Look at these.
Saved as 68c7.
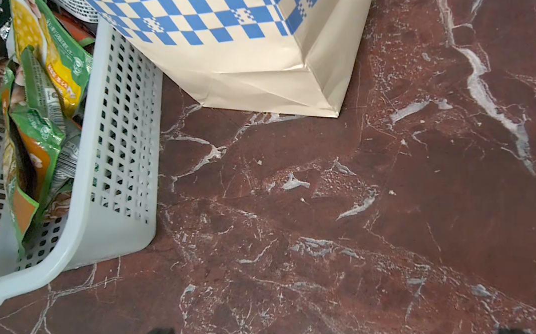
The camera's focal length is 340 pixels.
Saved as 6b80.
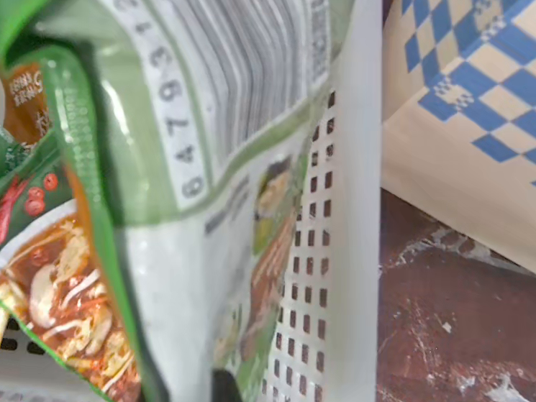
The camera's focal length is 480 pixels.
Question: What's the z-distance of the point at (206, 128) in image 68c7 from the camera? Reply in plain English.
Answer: That's 36.3 cm.

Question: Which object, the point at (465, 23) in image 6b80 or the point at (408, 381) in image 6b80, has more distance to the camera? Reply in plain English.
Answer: The point at (408, 381) in image 6b80 is the more distant one.

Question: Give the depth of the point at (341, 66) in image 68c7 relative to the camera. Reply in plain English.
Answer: Depth: 27.0 cm.

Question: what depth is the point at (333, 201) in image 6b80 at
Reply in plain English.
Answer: About 19.5 cm.

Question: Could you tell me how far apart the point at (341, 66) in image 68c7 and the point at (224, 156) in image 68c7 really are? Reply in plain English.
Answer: 14.0 cm or so.

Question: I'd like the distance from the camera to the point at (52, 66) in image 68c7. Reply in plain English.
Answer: Depth: 37.0 cm.

